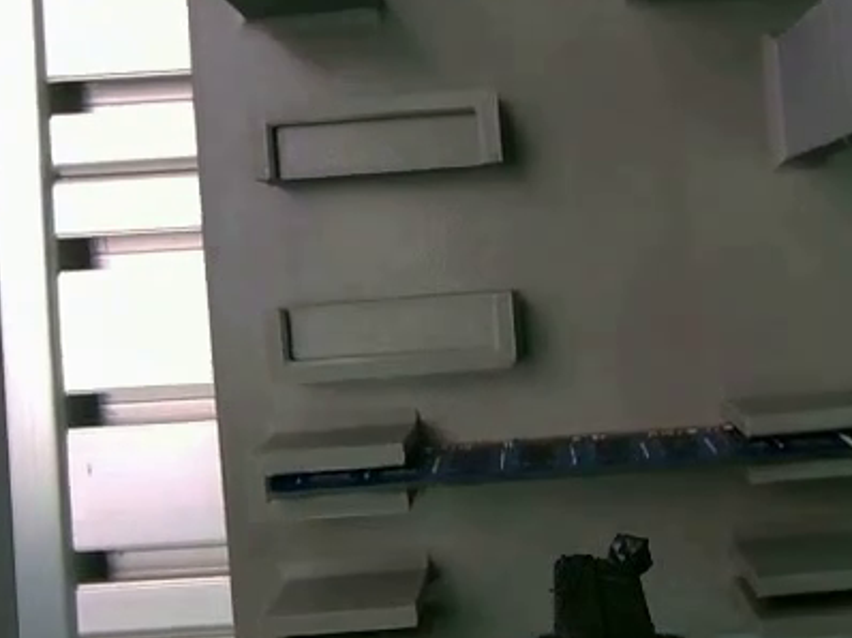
The grey holder block at 345,341 — how long is it?
A. 0.08 m
B. 0.06 m
=> B. 0.06 m
Looking at the picture, what's the actual width of the grey holder block at 345,341? [meters]
=> 0.02 m.
Depth to the grey holder block at 345,341, please.
A. 0.20 m
B. 0.13 m
C. 0.30 m
=> A. 0.20 m
